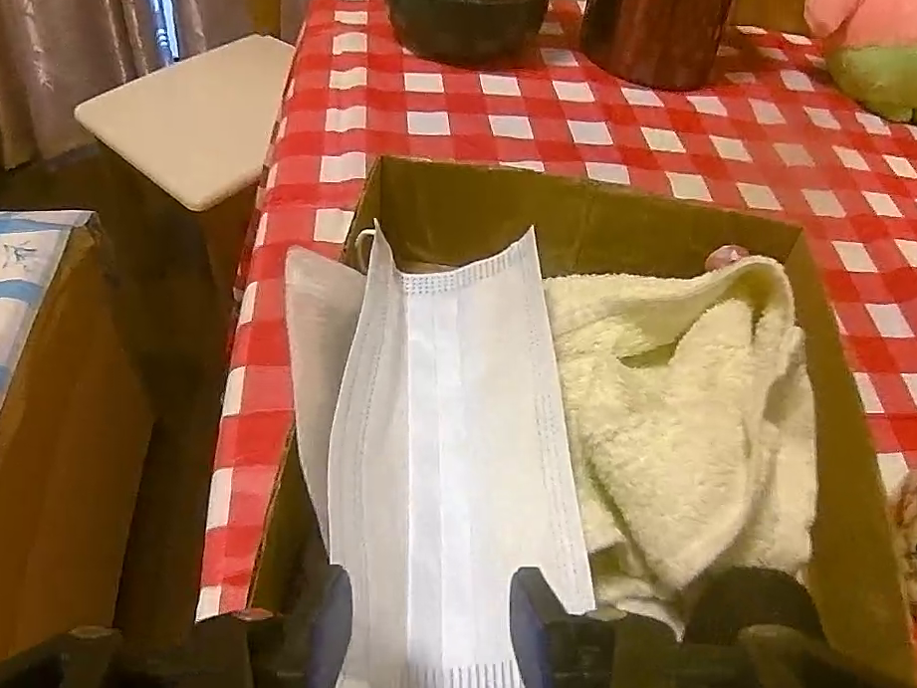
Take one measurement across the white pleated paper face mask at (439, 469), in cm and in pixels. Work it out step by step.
True size ≈ 7.8 cm
Edges: (309, 490), (569, 449)
Apparent size = sqrt((569 - 309)^2 + (490 - 449)^2) = 263 px
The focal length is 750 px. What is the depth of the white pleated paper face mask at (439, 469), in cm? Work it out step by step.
Distance = focal length * true size / apparent size = 750 * 7.8 / 263 = 22.2 cm
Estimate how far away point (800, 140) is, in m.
0.492
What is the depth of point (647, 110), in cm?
49.6
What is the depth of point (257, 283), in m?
0.364
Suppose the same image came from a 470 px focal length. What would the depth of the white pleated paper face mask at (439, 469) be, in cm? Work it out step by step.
Distance = focal length * true size / apparent size = 470 * 7.8 / 263 = 13.9 cm
